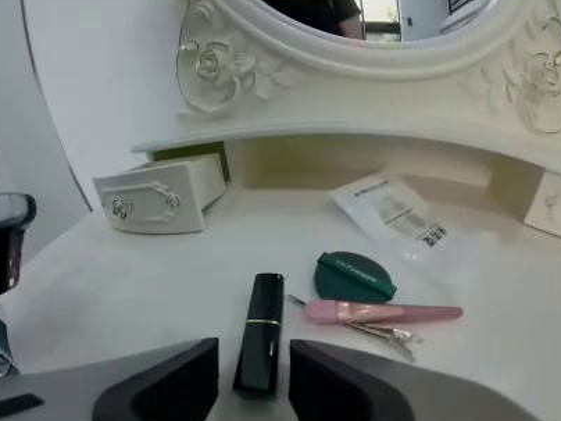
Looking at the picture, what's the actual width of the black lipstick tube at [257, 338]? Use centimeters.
2.0cm.
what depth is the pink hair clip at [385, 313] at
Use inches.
4.5in.
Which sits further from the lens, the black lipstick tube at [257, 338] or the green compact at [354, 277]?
The green compact.
